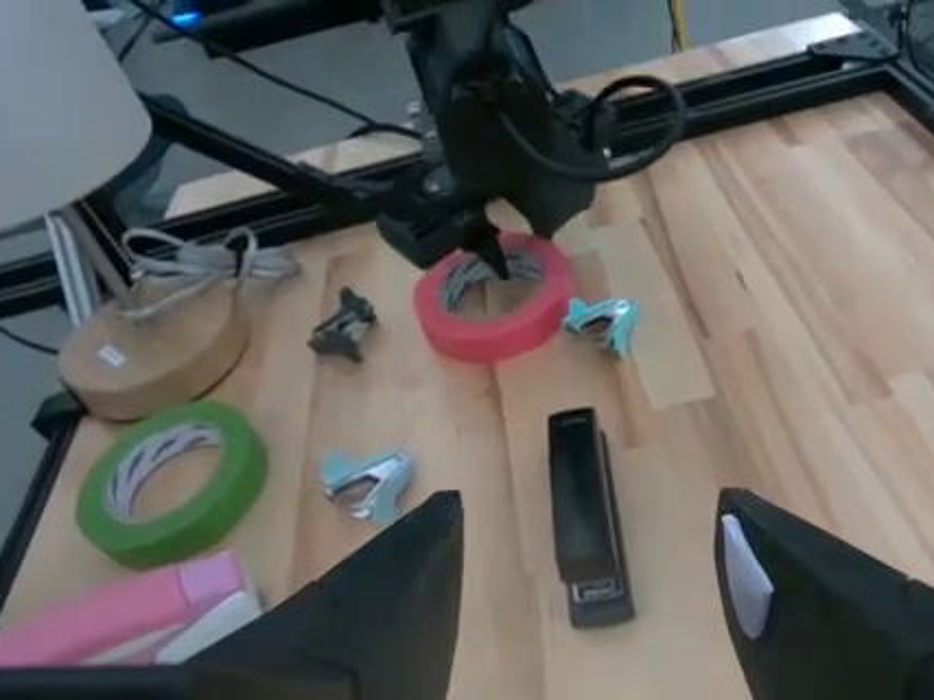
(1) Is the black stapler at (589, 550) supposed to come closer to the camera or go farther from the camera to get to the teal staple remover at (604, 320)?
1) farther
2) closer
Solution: 1
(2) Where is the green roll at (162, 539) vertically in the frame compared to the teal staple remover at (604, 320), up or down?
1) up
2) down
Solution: 2
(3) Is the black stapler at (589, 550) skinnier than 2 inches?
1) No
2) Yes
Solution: 2
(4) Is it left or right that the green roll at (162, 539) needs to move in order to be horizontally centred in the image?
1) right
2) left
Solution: 1
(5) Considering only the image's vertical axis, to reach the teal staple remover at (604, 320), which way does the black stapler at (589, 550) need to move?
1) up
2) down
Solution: 1
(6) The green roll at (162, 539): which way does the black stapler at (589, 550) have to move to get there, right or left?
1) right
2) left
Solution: 2
